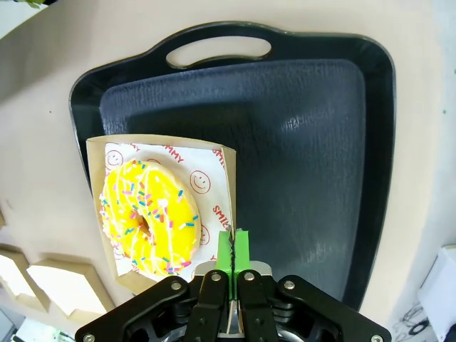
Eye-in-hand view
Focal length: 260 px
### Before I pick it up, is the yellow donut wider than 200 millimetres? Reply YES or NO.
NO.

### In this image, which is closer: the yellow donut or the black tray?
The yellow donut.

### How much distance separates the camera from the square cardboard box at (x=73, y=285), in millimeters?
About 337 millimetres.

### Let me check the distance from the black tray at (x=304, y=112) to the square cardboard box at (x=73, y=285). I need it in millimeters.
About 409 millimetres.

